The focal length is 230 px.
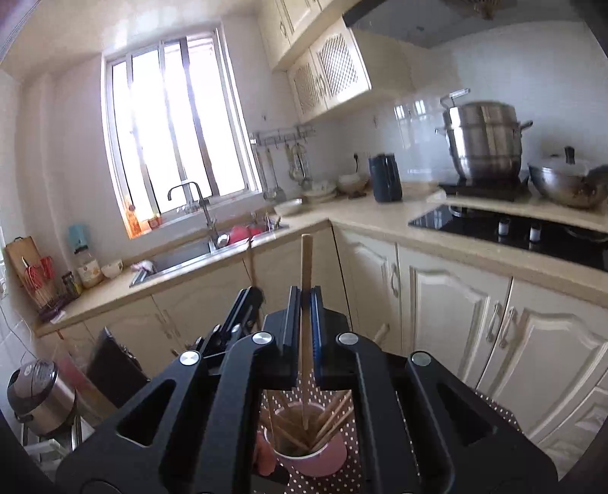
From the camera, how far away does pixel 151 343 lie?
815mm

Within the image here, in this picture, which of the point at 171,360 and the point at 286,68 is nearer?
the point at 171,360

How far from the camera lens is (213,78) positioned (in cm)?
132.9

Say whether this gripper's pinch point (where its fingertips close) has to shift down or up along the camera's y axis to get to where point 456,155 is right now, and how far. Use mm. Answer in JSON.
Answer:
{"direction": "up", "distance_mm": 294}

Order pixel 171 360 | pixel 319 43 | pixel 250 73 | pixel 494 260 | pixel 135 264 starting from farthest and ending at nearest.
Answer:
pixel 250 73, pixel 135 264, pixel 319 43, pixel 171 360, pixel 494 260

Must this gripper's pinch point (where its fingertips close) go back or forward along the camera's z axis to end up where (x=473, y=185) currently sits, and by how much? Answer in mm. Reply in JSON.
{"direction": "forward", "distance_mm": 439}

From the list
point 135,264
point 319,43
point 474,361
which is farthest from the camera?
point 135,264

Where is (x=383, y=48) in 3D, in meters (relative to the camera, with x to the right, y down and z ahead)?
(0.392, -0.927, 0.852)

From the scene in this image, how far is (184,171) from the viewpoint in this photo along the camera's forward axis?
1378 mm

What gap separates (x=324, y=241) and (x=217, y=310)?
58.5cm

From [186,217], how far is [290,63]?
4.076 ft

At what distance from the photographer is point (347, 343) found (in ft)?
0.241

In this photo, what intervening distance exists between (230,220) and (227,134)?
610 mm

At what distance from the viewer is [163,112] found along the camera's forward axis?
1.235m

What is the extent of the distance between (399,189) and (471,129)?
1.855 ft

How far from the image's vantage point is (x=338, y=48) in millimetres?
909

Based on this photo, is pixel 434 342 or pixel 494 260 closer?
pixel 494 260

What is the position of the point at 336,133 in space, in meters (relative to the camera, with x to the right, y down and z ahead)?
(0.230, -0.766, 1.662)

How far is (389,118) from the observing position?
1244 mm

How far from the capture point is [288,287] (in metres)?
1.066

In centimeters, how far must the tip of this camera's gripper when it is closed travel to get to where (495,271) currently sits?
54.5

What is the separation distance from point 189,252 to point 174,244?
136mm

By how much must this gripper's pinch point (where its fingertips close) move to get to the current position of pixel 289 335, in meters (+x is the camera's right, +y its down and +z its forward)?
(-0.007, 0.001, -0.048)

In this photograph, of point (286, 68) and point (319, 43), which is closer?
point (319, 43)

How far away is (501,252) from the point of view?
0.423 m

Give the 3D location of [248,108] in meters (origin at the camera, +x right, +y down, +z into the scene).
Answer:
(-0.390, -0.854, 1.395)

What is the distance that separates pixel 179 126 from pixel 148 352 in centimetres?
139.0
